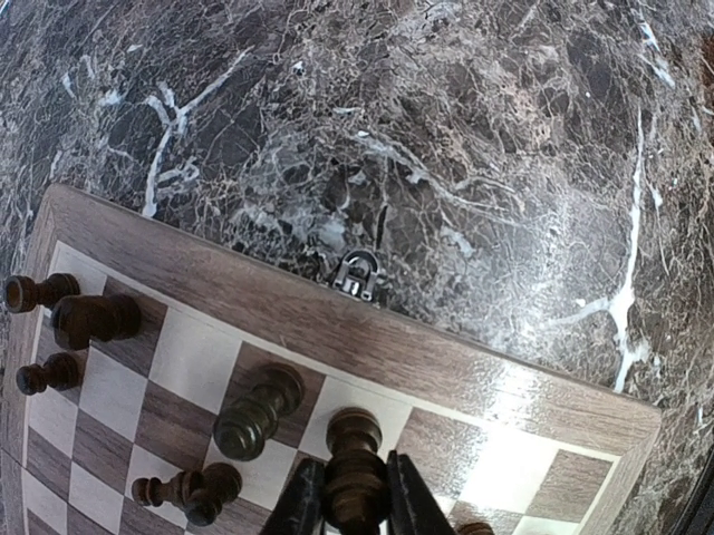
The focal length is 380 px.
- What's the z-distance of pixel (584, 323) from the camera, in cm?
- Estimated at 14.2 centimeters.
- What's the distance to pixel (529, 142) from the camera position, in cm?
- I'd say 14.6 centimeters.
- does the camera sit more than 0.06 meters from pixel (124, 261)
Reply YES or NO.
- YES
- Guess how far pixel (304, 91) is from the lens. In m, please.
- Depth: 0.152 meters.
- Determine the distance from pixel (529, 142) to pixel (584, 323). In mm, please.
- Looks like 82 millimeters.
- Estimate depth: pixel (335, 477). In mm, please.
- Roughly 80 millimeters.
